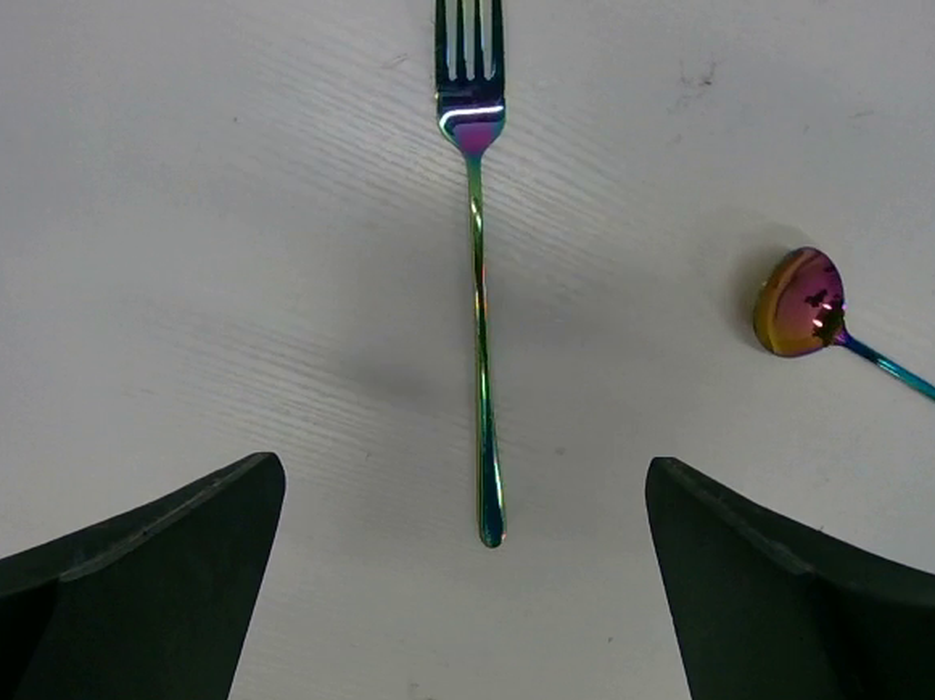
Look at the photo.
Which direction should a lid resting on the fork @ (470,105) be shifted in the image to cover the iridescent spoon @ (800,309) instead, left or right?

right

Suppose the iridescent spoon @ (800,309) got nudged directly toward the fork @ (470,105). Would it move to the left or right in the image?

left

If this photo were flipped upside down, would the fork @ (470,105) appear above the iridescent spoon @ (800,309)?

no

